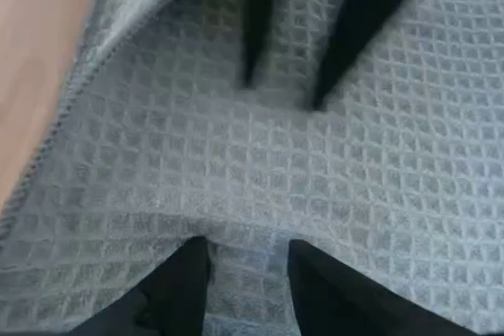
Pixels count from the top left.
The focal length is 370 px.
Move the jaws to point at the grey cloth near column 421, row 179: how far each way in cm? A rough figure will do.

right: 6 centimetres, up: 2 centimetres

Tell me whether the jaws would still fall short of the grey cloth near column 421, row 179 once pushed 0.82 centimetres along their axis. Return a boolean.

true

